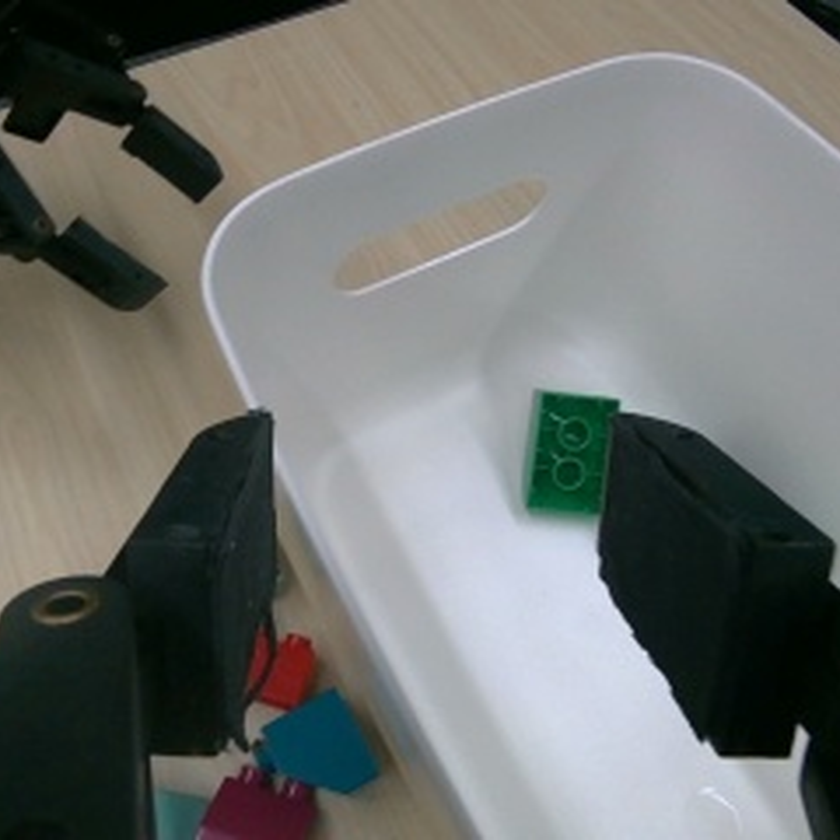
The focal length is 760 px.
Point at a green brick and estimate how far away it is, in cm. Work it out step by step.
Location: (572, 453)
Opposite edges: (563, 517), (577, 395)
Span in the image = √((577 − 563)² + (517 − 395)²) = 123 px
Physical span ≈ 4.9 cm
Depth = focal length × physical span ÷ span in the image = 760 × 4.9 ÷ 123 = 30.3 cm
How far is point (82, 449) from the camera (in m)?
0.334
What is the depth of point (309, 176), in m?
0.210
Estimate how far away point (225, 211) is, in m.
0.401
